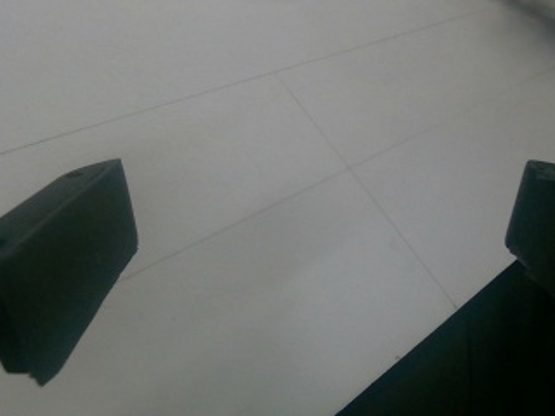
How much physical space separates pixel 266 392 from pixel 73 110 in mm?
191

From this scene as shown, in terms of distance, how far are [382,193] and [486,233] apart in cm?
7.6

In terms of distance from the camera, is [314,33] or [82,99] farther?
[314,33]

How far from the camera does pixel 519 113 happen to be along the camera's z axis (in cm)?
31.0

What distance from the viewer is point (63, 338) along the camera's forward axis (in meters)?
0.066

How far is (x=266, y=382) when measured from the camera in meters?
0.177

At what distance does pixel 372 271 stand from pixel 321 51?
181mm

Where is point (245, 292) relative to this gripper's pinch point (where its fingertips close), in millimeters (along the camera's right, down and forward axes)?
(-27, 48, 88)

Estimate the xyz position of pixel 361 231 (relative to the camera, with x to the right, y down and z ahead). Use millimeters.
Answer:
(51, 14, 226)

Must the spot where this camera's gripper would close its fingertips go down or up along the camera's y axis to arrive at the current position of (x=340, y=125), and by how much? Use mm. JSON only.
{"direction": "up", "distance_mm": 53}

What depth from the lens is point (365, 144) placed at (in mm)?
259

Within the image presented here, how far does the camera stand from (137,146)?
8.80 inches

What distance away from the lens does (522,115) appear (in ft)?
1.019

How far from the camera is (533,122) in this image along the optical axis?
30.9 centimetres

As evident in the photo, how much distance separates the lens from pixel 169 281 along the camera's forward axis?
0.625 feet

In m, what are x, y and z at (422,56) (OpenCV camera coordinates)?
(0.126, -0.132, 0.319)

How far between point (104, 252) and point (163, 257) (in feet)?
0.397

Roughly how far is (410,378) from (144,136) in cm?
20.1

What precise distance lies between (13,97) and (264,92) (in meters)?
0.149

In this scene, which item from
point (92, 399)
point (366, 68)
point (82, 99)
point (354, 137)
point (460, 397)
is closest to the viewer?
point (92, 399)

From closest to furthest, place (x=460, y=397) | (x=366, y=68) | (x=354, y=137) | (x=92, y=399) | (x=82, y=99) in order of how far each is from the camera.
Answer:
(x=92, y=399)
(x=460, y=397)
(x=82, y=99)
(x=354, y=137)
(x=366, y=68)

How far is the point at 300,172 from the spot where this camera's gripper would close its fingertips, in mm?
132

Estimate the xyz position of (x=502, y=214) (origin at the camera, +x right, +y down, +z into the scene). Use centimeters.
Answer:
(15.7, 0.4, 25.4)

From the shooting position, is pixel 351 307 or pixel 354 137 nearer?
pixel 351 307

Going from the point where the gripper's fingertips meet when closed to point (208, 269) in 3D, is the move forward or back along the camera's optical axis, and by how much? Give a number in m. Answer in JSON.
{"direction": "forward", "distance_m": 0.090}

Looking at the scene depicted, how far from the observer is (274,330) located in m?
0.189

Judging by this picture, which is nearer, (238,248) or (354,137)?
(238,248)
